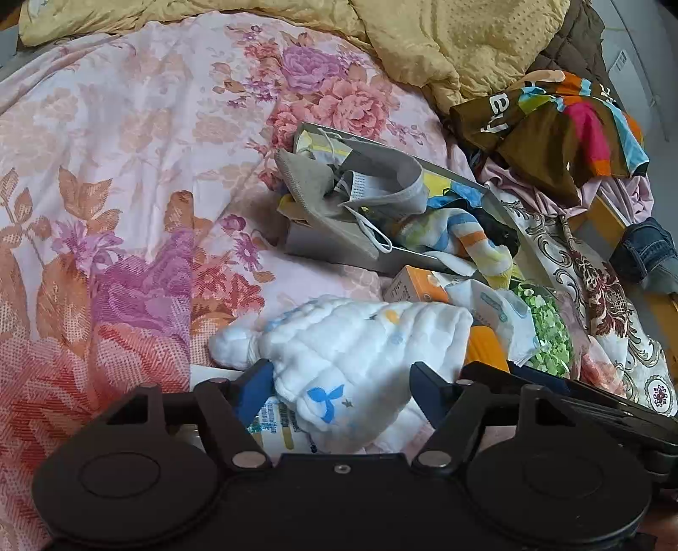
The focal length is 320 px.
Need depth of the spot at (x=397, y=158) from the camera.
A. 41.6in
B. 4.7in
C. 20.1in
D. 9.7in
D.
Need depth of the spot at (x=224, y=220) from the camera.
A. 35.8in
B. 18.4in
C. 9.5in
C.
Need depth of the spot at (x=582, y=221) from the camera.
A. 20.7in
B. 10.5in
A.
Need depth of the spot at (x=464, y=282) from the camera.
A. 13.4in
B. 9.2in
B.
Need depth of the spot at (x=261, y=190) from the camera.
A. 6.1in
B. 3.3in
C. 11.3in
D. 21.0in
C.
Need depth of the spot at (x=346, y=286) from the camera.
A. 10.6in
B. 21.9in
A.
